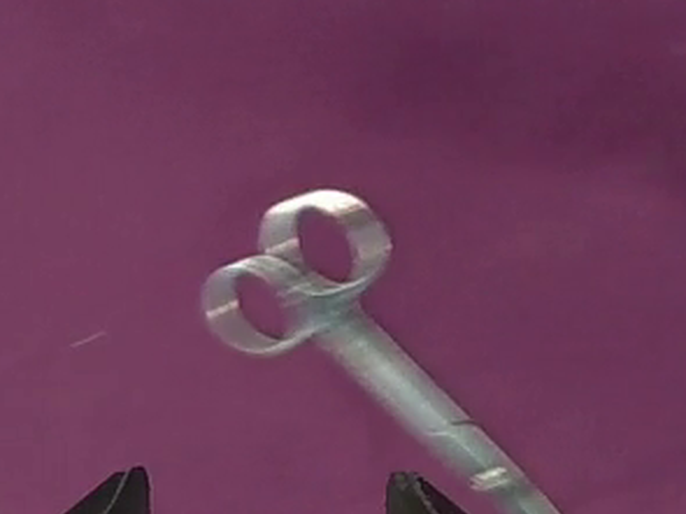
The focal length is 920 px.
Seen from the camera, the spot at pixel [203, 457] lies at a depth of 10.8 inches.
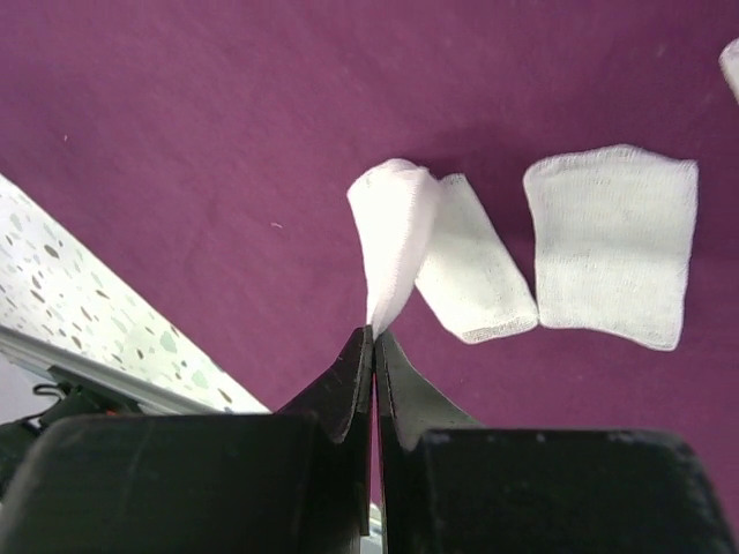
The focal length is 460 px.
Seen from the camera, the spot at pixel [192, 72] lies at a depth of 7.7 inches.
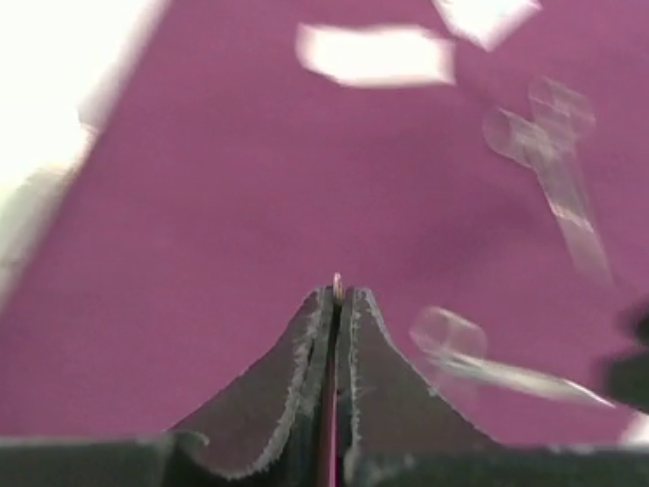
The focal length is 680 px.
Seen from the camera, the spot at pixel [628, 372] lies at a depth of 10.5 inches.
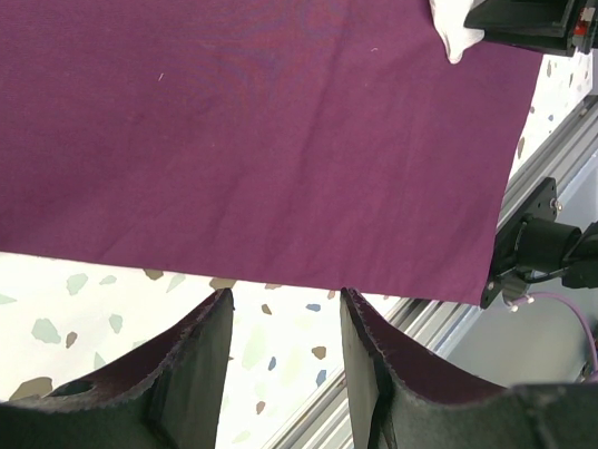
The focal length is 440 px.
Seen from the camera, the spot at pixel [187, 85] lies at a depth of 9.2 inches.
